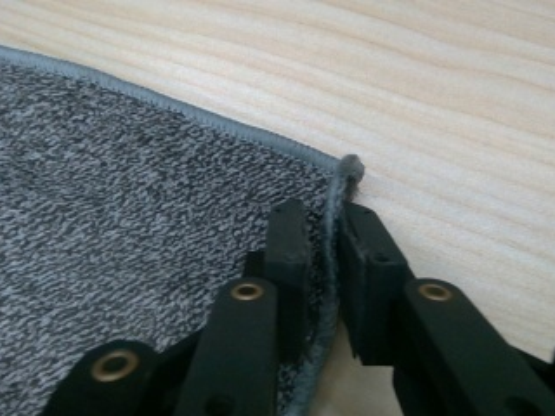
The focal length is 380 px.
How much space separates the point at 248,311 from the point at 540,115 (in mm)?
122

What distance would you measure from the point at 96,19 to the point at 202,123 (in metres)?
0.082

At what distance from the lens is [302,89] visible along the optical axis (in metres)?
0.135

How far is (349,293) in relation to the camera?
3.14 inches

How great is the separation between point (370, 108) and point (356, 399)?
0.092 m

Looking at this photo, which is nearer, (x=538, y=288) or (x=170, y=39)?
(x=538, y=288)

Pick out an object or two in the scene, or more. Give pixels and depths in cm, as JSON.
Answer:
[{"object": "cloth", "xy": [94, 198], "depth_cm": 10.4}]

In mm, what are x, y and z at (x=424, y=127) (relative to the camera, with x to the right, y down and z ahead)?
(50, -27, 126)

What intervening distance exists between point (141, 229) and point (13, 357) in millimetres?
41

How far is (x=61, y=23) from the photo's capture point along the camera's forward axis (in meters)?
0.154

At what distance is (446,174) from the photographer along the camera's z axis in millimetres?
120

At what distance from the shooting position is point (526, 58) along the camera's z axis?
13.2 centimetres

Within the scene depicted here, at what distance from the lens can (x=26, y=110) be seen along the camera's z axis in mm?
123

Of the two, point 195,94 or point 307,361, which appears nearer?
point 307,361

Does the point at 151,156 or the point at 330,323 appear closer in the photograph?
the point at 330,323

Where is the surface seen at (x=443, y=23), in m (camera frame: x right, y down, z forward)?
(0.063, -0.070, 0.140)

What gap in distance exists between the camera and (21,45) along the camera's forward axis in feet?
0.496

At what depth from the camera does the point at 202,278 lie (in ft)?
0.303
